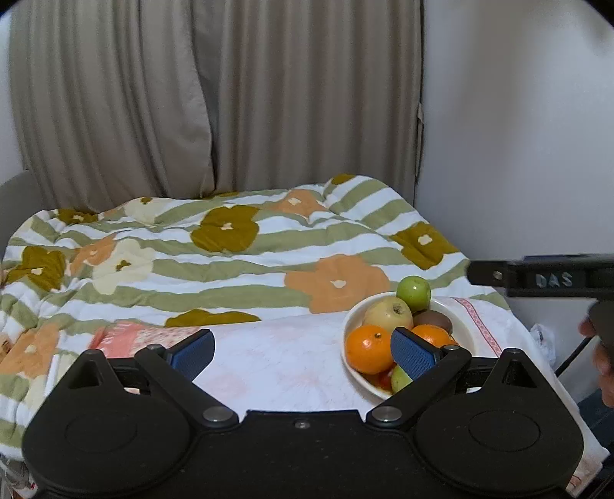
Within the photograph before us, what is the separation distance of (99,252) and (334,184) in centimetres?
103.1

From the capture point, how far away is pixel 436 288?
2.394 feet

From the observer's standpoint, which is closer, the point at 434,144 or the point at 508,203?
the point at 508,203

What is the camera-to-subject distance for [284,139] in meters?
1.270

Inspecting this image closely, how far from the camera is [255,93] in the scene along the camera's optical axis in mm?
1094

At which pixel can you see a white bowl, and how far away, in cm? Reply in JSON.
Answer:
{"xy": [458, 326], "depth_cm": 37.8}

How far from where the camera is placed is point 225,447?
0.050 meters

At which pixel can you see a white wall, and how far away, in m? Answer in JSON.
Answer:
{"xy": [518, 134], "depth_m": 0.677}

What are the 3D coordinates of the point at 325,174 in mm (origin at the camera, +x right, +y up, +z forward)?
(121, 468, 1404)

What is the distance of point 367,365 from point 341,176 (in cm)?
107.2

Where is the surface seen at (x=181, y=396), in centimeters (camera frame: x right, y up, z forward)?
(-3.3, -3.5, 6.7)

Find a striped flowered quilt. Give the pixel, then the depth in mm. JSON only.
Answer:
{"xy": [230, 253], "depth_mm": 918}

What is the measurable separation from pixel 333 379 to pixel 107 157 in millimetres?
1420

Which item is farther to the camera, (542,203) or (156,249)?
(156,249)

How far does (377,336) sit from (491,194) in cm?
92.3

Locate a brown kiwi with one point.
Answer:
(431, 318)

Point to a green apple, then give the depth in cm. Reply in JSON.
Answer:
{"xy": [413, 294], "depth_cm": 38.8}

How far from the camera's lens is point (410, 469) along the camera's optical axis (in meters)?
0.043

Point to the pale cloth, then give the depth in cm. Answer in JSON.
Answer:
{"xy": [276, 357], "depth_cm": 37.9}

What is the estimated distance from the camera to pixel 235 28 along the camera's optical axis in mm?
880

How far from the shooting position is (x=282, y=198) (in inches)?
47.82

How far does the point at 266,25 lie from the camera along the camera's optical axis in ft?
2.949

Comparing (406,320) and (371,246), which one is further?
(371,246)
